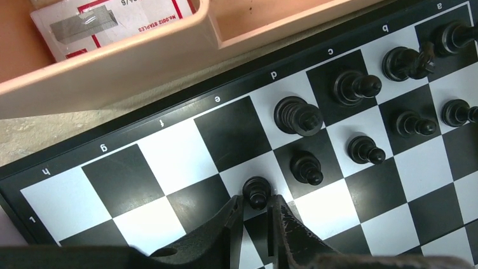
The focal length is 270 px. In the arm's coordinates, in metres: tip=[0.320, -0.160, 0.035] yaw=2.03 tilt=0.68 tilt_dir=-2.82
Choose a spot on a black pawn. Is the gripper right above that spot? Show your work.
Black pawn: at (459, 114)
Spot straight below the gripper: (259, 201)
Offset right in the image ~ 0.111 m
Offset up in the image ~ 0.048 m
Image right, in the arm's axes = (cos(yaw), sin(yaw)) = (cos(2.03), sin(2.03)) = (-0.443, 0.896)
Image up, in the arm's axes = (-sin(yaw), cos(yaw)) = (-0.896, -0.443)
Move = offset right * image right + offset up * image up = 0.111 * (-0.443, 0.896) + 0.048 * (-0.896, -0.443) = (-0.092, 0.078) m
Target = tip + move = (0.320, -0.160) + (-0.092, 0.078) = (0.228, -0.082) m
Length of the move = sqrt((-0.092)**2 + 0.078**2) = 0.121 m
Lined up (within 0.02 m)? 0.121 >= 0.02, so no
